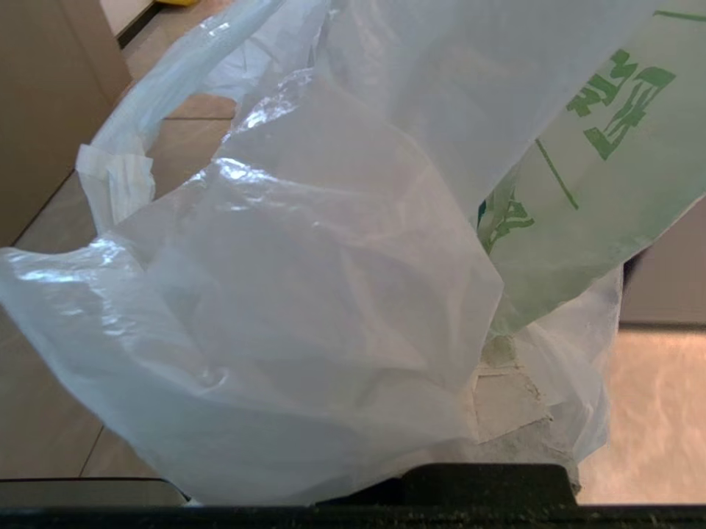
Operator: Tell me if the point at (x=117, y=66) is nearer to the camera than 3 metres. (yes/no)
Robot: yes
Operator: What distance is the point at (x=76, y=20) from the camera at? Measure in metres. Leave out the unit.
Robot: 1.32
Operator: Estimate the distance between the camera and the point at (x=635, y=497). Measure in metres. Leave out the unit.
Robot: 0.64
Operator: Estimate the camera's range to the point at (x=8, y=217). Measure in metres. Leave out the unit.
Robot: 1.09
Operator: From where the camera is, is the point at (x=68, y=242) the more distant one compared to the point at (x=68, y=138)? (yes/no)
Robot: no
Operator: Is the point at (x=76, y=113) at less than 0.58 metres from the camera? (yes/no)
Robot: no
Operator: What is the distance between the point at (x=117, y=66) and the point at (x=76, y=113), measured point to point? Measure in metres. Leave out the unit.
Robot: 0.32
